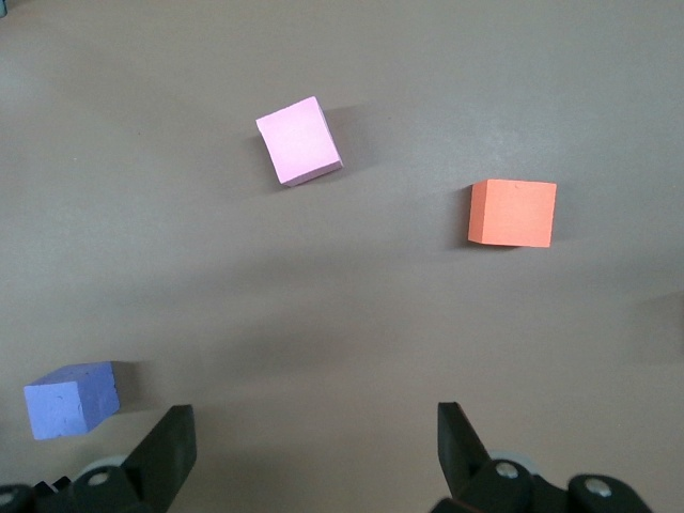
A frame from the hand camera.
(1) Would a right-to-left scan of this photo reach the purple block at 75,398 before the pink block at 295,133?
Solution: no
(2) Moving the orange block at 511,211 only sideways to close the gap with the pink block at 295,133, does it go left or right?
Solution: left
(3) Would moving the purple block at 75,398 a bit to the left, as the camera sees it, bring it sideways closer to the orange block at 511,211?
Solution: no
(4) Using the usual image convention with the origin at the top-left corner, which has a smaller row index: the orange block at 511,211 or the purple block at 75,398?
Solution: the orange block
